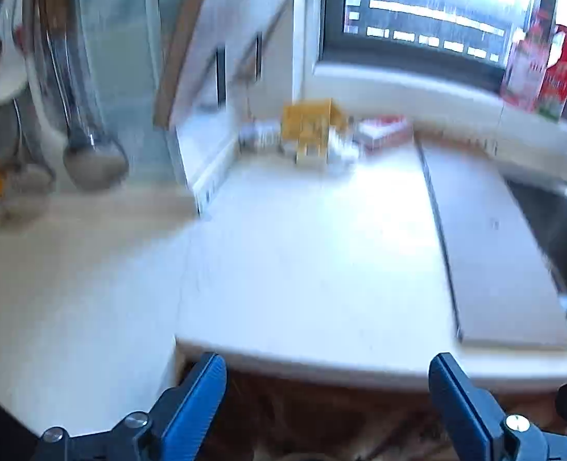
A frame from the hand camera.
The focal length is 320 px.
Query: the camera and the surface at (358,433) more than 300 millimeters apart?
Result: yep
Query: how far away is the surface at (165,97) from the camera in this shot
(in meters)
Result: 0.286 meters
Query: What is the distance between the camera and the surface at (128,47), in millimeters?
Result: 297 millimeters
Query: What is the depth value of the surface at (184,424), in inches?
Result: 2.9 inches
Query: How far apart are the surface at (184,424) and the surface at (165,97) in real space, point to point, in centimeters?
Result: 29.6 centimeters
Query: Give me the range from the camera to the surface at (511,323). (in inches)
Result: 10.5 inches
